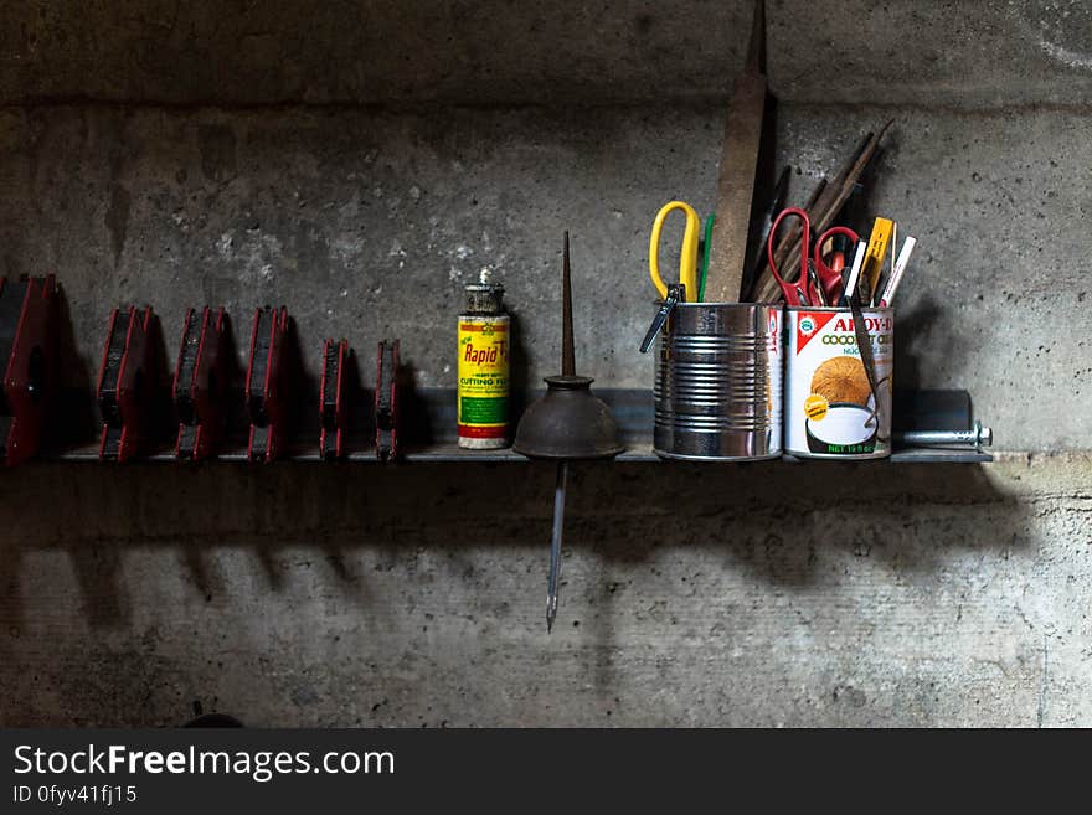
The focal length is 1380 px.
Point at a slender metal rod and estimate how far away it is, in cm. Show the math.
Location: (556, 545)
Edges: (549, 632), (562, 462)
Apparent size = sqrt((562 - 549)**2 + (632 - 462)**2) = 170 px
Real size ~ 12.6 cm
Depth = focal length * real size / apparent size = 1380 * 12.6 / 170 = 102.3 cm
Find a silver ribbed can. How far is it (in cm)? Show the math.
Location: (720, 382)
Edges: (710, 459), (730, 303)
Apparent size = sqrt((730 - 710)**2 + (459 - 303)**2) = 157 px
Real size ~ 11.2 cm
Depth = focal length * real size / apparent size = 1380 * 11.2 / 157 = 98.4 cm
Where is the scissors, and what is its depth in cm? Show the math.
Location: (808, 278)
Edges: (797, 207), (818, 304)
Apparent size = sqrt((818 - 797)**2 + (304 - 207)**2) = 99 px
Real size ~ 7.2 cm
Depth = focal length * real size / apparent size = 1380 * 7.2 / 99 = 100.4 cm
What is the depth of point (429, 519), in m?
1.09
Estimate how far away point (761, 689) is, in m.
1.10
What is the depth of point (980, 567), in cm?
109.1
